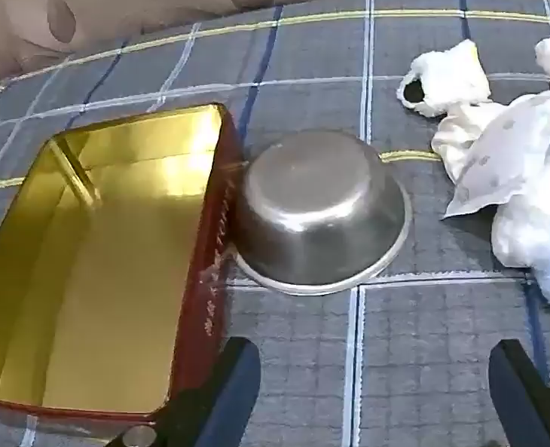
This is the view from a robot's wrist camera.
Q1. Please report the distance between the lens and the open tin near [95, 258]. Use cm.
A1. ~33 cm

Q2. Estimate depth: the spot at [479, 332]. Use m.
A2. ~0.23 m

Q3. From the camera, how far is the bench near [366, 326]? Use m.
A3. ~0.26 m

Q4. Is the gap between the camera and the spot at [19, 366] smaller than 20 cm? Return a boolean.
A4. false

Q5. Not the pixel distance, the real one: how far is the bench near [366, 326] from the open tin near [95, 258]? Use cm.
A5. ~21 cm

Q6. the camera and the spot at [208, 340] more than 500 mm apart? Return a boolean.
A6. false

